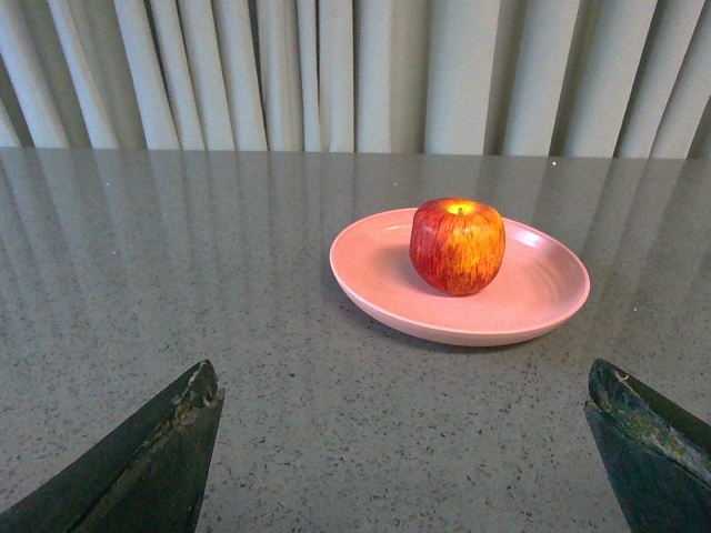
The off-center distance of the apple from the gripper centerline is 2.3 inches right.
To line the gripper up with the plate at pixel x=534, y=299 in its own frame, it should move 4.9 inches right and 4.4 inches down.
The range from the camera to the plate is 13.0 inches.
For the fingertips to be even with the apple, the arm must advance 7.3 inches.
